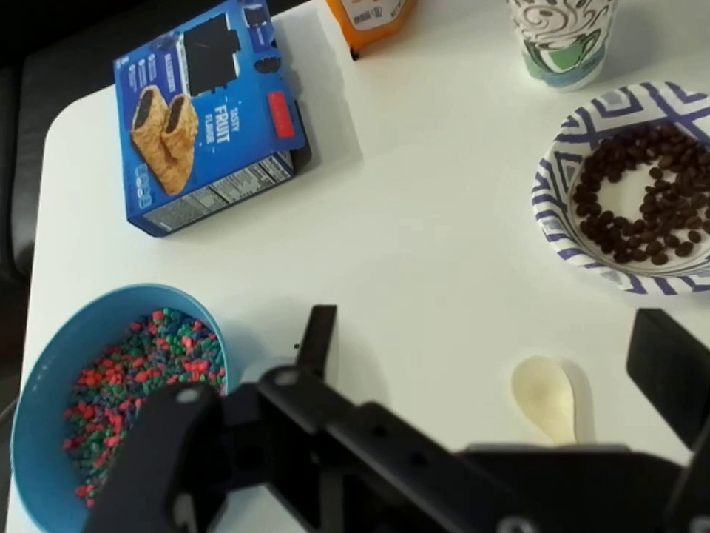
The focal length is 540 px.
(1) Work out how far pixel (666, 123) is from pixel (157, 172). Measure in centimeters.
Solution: About 40 cm
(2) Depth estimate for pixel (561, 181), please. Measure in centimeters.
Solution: About 37 cm
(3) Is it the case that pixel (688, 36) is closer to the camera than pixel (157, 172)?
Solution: Yes
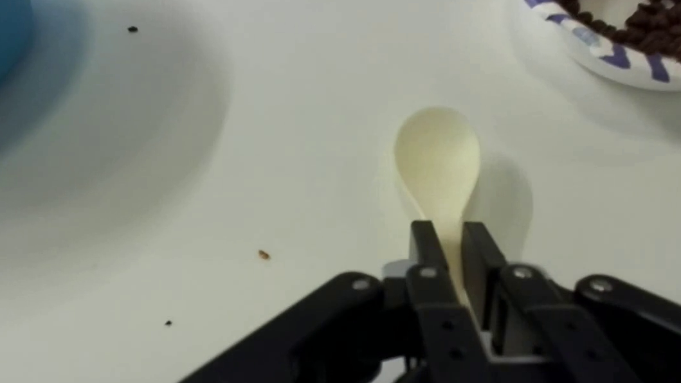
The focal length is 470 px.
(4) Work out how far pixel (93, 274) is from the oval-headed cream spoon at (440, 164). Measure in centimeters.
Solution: About 15 cm
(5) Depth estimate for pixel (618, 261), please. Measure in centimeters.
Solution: About 18 cm
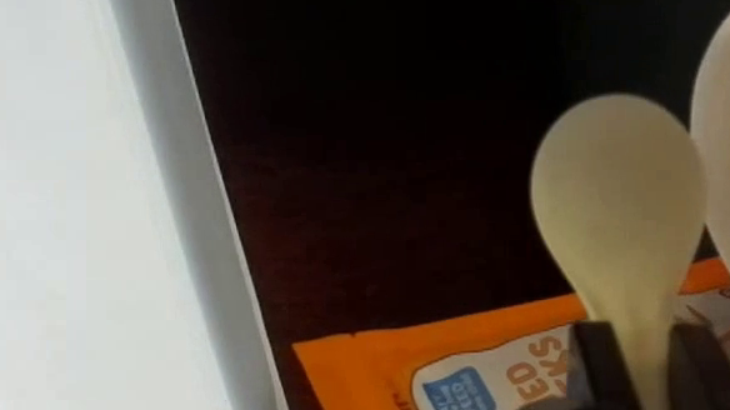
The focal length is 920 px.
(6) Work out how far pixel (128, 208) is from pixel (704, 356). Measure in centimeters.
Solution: About 85 cm
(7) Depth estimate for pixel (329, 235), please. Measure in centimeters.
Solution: About 90 cm
